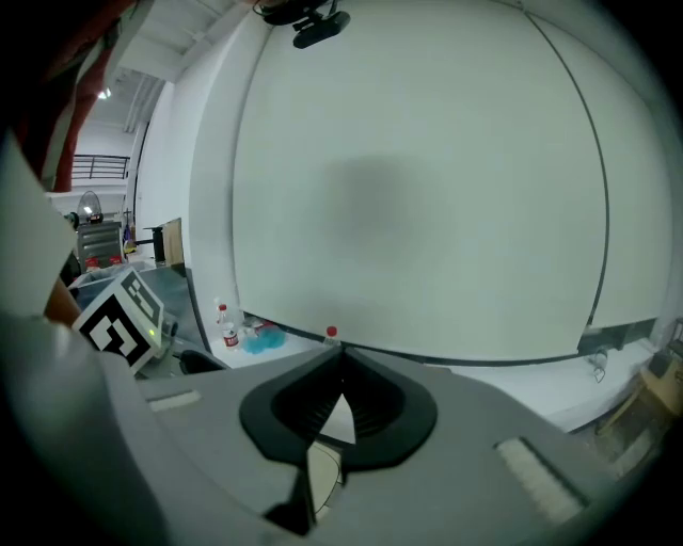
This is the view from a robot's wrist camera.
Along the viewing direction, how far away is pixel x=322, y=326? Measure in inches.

~23.8 in.

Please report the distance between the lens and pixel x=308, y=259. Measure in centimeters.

~56.5 cm.

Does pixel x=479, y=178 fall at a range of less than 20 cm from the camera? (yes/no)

No.

